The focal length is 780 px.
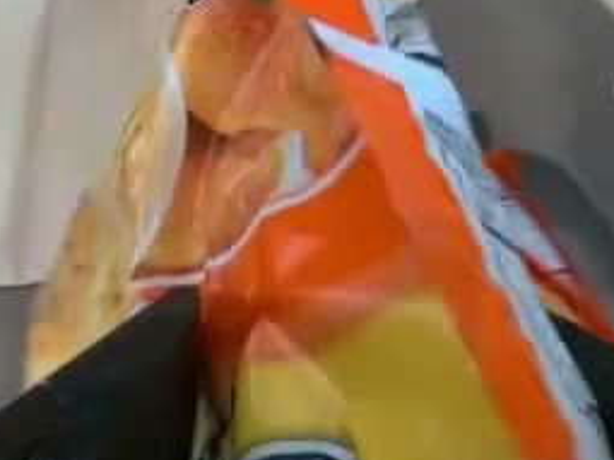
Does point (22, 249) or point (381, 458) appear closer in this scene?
point (381, 458)

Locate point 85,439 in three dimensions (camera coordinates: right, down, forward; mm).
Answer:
(-18, 17, 64)

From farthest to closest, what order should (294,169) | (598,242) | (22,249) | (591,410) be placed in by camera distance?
(22,249), (598,242), (294,169), (591,410)

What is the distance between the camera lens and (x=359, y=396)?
8.2 cm

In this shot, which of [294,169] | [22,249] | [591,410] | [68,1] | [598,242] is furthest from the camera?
[68,1]

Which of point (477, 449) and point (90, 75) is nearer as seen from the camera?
point (477, 449)

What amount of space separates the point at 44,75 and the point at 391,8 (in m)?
0.262

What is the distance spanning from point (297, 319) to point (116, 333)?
2.0 centimetres

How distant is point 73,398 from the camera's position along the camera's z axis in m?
0.070

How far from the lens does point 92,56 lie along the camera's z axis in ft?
1.062

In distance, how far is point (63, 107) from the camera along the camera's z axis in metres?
0.318

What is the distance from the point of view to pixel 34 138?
1.041 feet

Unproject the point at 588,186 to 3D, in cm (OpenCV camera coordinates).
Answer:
(8.2, -1.3, 23.5)

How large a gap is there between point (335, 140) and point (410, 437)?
35 mm

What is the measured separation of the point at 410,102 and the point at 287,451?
41 millimetres

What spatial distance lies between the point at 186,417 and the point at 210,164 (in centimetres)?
3.8

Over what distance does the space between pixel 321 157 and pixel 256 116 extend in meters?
0.017

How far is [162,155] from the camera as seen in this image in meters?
0.122

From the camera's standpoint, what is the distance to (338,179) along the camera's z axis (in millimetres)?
92

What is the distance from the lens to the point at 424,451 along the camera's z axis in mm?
78

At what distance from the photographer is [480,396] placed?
0.078 metres

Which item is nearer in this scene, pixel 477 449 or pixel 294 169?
pixel 477 449

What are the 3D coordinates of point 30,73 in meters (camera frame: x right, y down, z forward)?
(-0.122, -0.069, 0.333)
